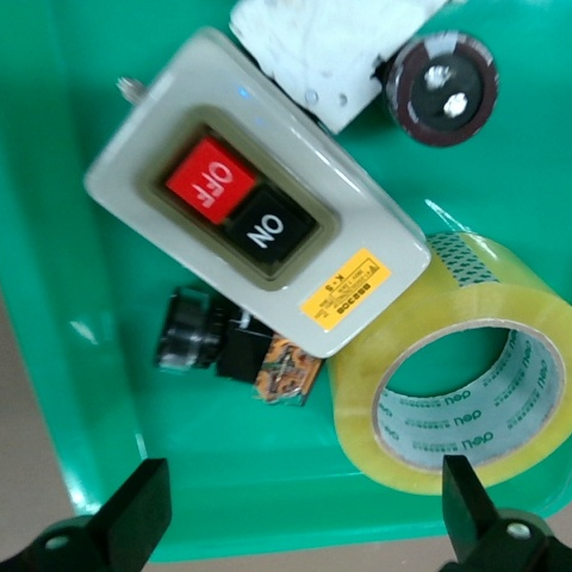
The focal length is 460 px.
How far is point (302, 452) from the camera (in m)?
0.254
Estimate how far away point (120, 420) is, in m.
0.216
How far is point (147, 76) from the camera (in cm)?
15.8
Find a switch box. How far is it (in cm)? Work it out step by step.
Pixel: (250, 215)
Opposite edges: (141, 100), (371, 320)
Size in pixels = sqrt((371 - 141)^2 + (320 - 100)^2) = 318 px
True size: about 9.6 cm
Distance from the camera = focal length * true size / size in pixels = 460 * 9.6 / 318 = 13.9 cm
